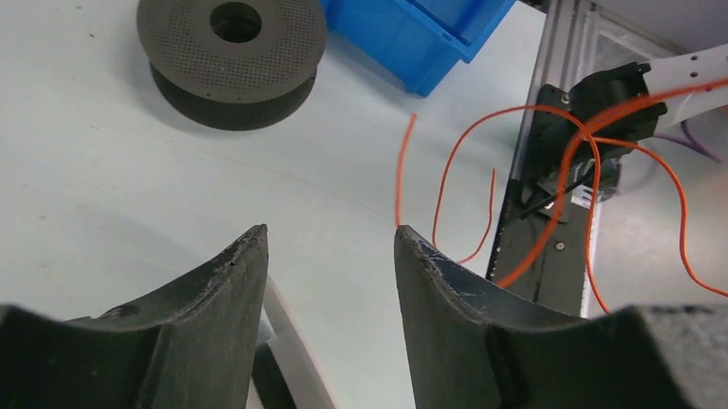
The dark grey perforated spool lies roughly 392 millimetres from the fingertips.
